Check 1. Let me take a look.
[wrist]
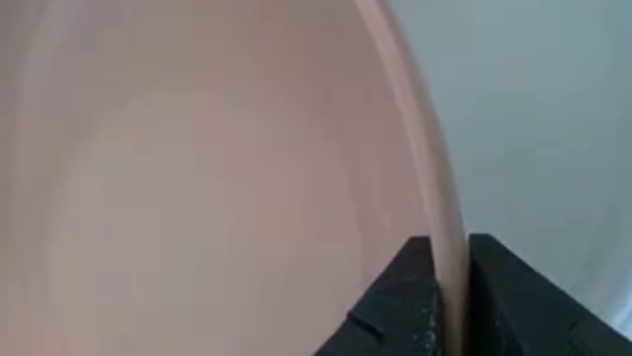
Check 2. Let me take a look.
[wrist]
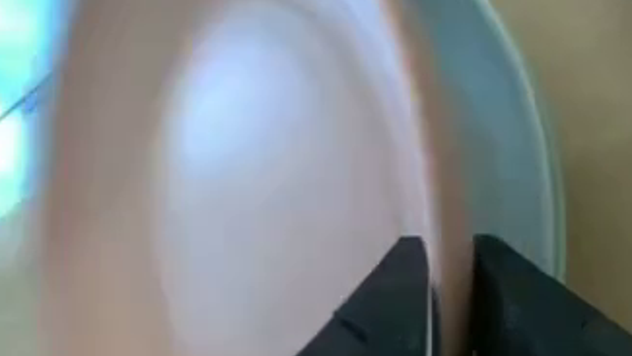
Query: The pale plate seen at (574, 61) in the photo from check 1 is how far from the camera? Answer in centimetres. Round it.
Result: 18
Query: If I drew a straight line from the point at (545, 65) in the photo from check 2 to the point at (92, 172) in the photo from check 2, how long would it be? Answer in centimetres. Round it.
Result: 15
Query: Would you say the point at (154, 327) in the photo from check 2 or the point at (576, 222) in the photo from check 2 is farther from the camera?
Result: point at (154, 327) in the photo from check 2
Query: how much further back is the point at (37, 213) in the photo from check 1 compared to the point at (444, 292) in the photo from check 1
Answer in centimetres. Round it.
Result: 13
